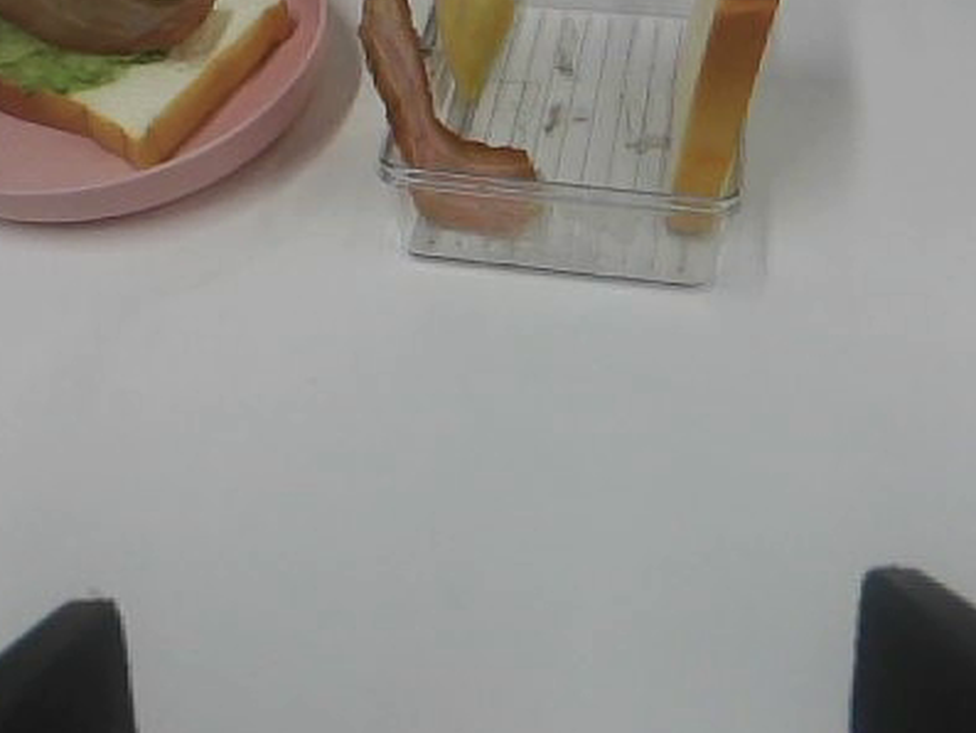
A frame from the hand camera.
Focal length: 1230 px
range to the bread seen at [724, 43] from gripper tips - 339 mm
